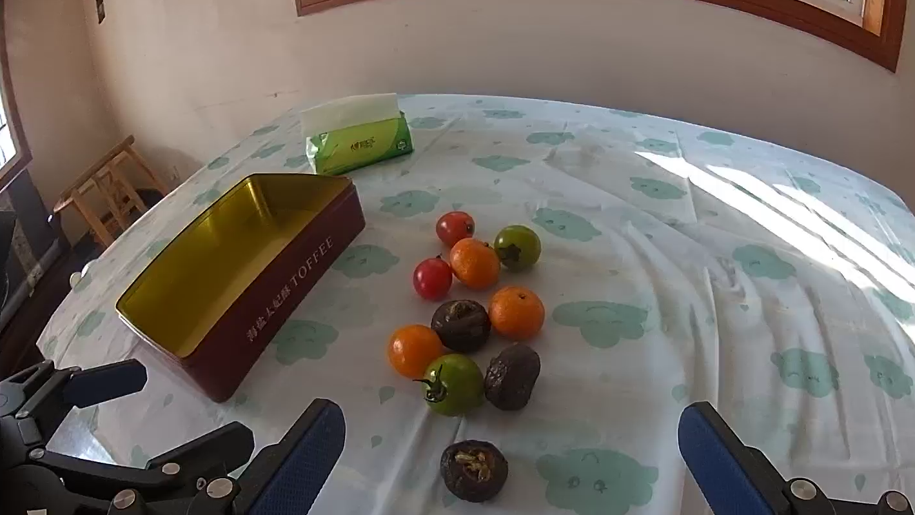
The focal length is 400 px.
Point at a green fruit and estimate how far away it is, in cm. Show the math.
Position in the image: (452, 381)
Endpoints: (425, 398), (480, 371)
Size in pixels = √((480 - 425)² + (398 - 371)²) = 61 px
True size ≈ 3.5 cm
Depth = focal length · true size / size in pixels = 400 · 3.5 / 61 = 23.0 cm
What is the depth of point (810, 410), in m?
0.21
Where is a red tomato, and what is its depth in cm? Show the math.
Position in the image: (431, 279)
Endpoints: (423, 297), (442, 259)
Size in pixels = √((442 - 423)² + (297 - 259)²) = 42 px
True size ≈ 3.2 cm
Depth = focal length · true size / size in pixels = 400 · 3.2 / 42 = 30.5 cm
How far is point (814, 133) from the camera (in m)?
0.66
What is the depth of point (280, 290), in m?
0.28
